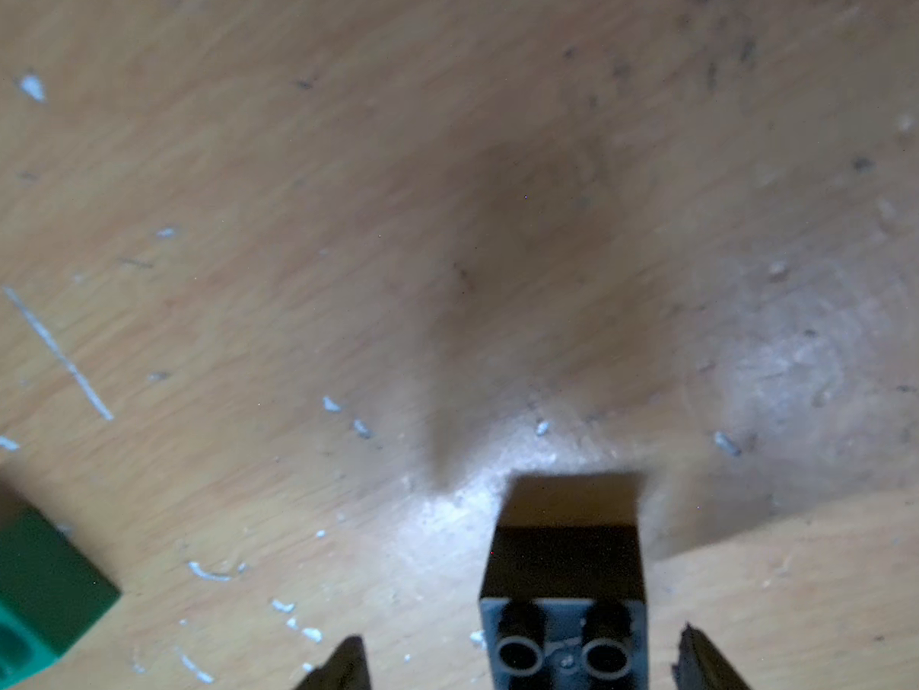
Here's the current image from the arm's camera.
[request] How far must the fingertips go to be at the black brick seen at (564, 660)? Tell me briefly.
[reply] Close to 1.0 centimeters.
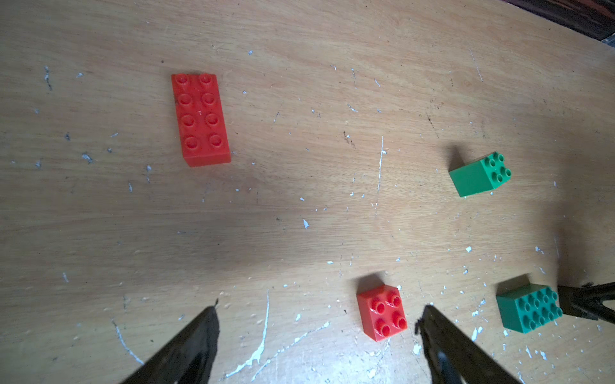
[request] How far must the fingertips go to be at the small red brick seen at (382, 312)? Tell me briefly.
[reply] Close to 10.4 centimeters.
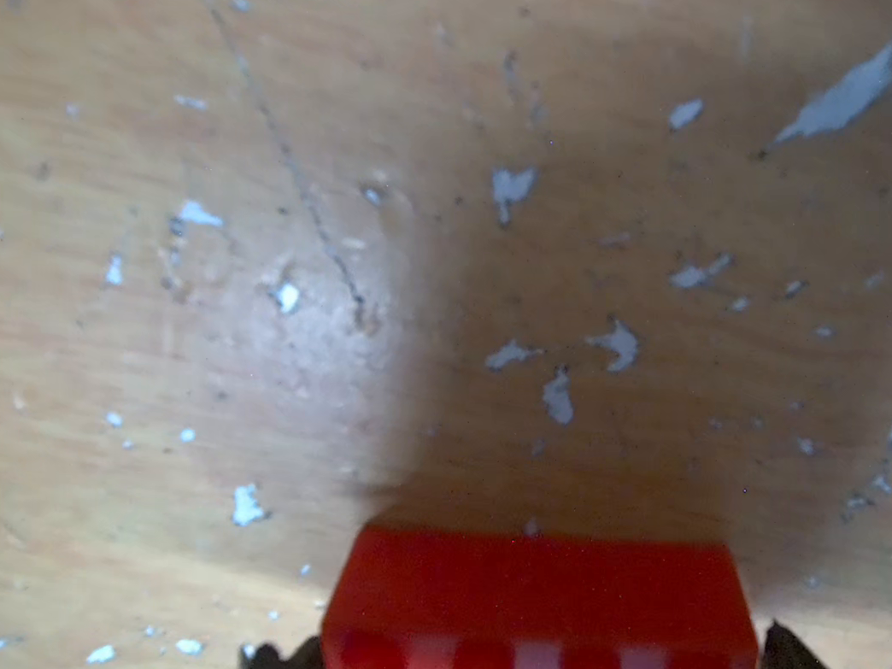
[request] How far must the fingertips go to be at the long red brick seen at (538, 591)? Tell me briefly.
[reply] Close to 1.5 centimeters.
